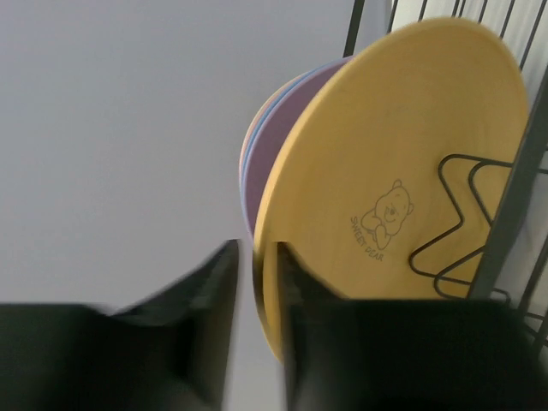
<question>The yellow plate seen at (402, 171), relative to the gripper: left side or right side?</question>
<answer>right</answer>
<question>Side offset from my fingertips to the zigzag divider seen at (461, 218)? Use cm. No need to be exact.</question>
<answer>right 13</answer>
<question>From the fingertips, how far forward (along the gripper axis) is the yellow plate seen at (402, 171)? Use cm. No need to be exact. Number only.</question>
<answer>5</answer>
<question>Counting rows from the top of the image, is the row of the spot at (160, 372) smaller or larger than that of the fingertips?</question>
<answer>larger</answer>
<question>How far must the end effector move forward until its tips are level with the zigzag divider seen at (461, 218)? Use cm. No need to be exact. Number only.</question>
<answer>5</answer>
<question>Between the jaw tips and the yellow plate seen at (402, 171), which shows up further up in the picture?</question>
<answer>the yellow plate seen at (402, 171)</answer>
